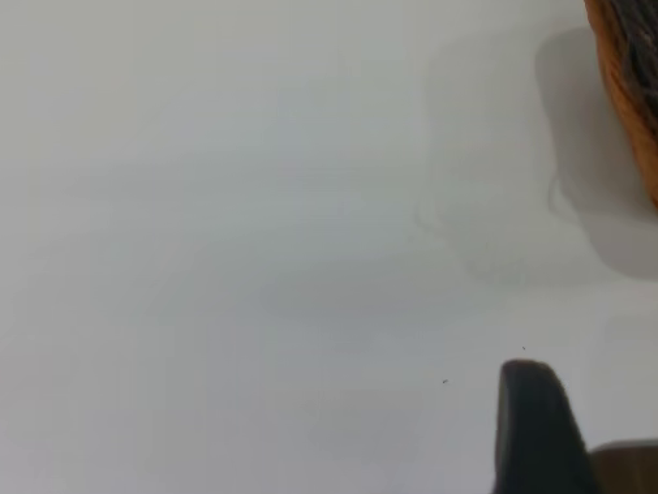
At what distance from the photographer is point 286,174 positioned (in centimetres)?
55.7

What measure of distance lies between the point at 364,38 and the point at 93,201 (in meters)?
0.234

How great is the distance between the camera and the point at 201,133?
57.4 cm

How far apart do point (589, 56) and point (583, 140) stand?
0.075 meters

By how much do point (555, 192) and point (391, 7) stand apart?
0.203m

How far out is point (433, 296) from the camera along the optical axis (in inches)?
19.97

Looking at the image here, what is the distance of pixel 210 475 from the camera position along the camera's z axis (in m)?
0.461

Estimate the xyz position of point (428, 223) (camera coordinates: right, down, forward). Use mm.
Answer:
(67, -16, 535)

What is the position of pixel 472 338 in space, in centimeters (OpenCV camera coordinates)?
(8.9, 5.7, 49.1)

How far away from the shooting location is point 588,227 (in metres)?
0.526

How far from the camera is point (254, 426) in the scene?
473 mm

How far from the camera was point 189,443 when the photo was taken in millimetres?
471

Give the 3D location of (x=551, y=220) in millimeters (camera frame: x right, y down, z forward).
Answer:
(150, -18, 530)

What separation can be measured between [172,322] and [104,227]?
0.086 m

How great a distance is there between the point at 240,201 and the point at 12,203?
0.151 meters

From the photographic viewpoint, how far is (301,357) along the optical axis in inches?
19.37

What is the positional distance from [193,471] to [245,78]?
0.937ft

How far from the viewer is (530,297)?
50.3 centimetres
